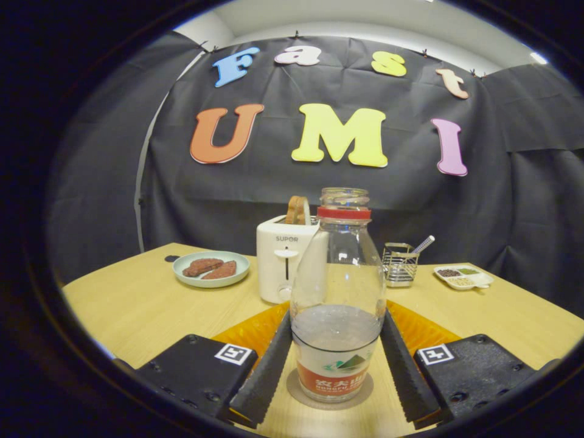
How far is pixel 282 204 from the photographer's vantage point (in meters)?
0.672

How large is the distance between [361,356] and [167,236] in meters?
0.908

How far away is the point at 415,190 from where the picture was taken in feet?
1.961

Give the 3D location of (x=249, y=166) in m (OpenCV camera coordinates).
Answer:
(-0.162, -0.213, 0.694)

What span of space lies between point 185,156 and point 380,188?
0.805 meters

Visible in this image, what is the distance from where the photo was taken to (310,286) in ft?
0.336

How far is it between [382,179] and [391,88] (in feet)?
1.726

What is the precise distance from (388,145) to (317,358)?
74.5 cm

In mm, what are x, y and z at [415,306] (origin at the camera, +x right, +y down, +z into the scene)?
(231, 198, 298)

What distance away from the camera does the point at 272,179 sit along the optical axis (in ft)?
2.229

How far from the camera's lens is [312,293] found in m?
0.100

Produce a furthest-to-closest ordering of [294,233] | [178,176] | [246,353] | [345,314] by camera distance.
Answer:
[178,176] > [294,233] > [345,314] > [246,353]

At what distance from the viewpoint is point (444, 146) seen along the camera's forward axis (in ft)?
1.893

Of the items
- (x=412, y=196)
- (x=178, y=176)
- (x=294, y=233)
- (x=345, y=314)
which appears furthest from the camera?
(x=178, y=176)

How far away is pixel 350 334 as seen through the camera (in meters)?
0.089

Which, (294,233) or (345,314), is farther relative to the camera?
(294,233)

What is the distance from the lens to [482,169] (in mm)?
552

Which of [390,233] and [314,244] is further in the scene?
[390,233]

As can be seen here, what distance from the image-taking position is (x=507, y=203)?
1.719 ft

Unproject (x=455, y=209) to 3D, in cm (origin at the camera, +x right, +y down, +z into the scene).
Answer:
(61.9, -5.0, 58.0)

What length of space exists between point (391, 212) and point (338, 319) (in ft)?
2.014

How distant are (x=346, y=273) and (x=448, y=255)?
766 mm
